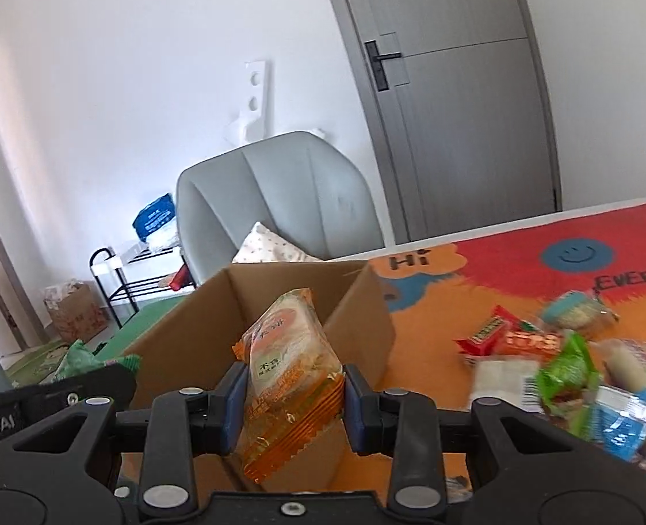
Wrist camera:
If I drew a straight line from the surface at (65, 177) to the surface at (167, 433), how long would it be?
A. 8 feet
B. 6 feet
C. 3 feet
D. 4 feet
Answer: A. 8 feet
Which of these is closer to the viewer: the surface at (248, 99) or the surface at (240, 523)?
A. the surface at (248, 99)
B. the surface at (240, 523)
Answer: B. the surface at (240, 523)
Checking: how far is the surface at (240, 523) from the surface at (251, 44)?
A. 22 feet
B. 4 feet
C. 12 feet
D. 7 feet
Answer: D. 7 feet
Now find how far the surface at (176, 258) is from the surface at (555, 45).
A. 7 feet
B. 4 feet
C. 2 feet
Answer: A. 7 feet
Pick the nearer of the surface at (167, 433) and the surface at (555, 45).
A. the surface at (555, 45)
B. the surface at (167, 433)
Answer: B. the surface at (167, 433)
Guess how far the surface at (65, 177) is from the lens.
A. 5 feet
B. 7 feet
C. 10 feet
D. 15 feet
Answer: B. 7 feet
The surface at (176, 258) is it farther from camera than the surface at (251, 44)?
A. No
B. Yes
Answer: B. Yes
